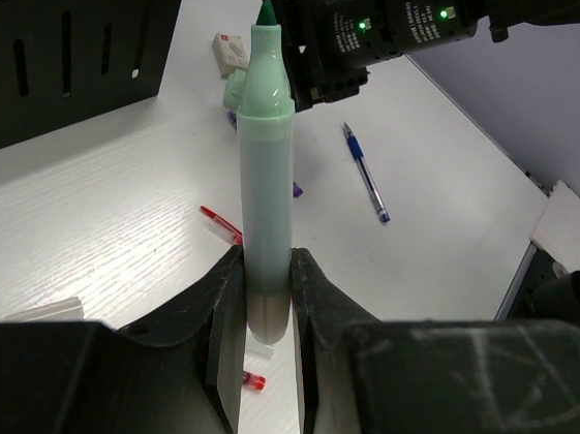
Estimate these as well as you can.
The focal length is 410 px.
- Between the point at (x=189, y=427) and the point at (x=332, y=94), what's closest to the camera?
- The point at (x=189, y=427).
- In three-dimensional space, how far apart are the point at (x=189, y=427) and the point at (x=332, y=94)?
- 31.1 cm.
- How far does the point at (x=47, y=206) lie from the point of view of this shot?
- 29.8 cm.
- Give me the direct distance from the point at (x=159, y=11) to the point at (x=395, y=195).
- 31.0 cm.
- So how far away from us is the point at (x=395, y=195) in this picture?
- 47.5 cm.
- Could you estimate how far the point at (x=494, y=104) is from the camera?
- 67.0 cm.
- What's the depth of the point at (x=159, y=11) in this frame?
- 30.6 cm.
